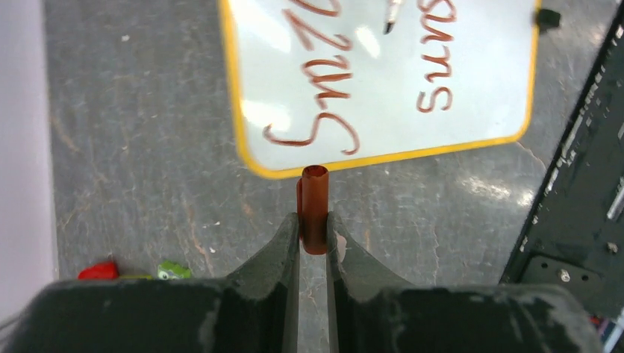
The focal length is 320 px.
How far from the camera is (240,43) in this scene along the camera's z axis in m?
0.195

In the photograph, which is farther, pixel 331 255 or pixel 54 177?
pixel 54 177

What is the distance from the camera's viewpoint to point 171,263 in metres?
0.521

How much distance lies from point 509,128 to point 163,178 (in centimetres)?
45.2

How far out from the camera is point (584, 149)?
320mm

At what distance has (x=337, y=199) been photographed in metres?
0.412

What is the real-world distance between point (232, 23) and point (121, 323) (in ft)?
0.629

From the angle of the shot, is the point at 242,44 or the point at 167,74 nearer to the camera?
the point at 242,44

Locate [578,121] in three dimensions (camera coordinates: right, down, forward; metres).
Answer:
(0.268, -0.055, 0.316)

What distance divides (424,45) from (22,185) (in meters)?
0.658

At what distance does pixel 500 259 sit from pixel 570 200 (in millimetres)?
97

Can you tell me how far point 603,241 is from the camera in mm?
330

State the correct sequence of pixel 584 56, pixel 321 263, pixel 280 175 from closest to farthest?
pixel 321 263 → pixel 280 175 → pixel 584 56

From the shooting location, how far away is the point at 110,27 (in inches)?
17.77

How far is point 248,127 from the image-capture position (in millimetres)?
206

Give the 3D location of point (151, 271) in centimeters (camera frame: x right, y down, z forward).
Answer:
(-26.8, 15.8, 54.0)

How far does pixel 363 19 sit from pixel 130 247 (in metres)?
0.517

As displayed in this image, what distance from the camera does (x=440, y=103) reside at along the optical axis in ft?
0.857

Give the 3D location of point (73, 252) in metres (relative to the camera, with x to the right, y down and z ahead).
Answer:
(-0.432, 0.138, 0.587)

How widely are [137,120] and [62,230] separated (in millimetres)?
284

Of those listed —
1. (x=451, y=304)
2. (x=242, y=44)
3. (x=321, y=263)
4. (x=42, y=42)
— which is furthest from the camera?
(x=42, y=42)

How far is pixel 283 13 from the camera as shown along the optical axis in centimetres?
20.2

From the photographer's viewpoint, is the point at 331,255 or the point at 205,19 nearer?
the point at 331,255
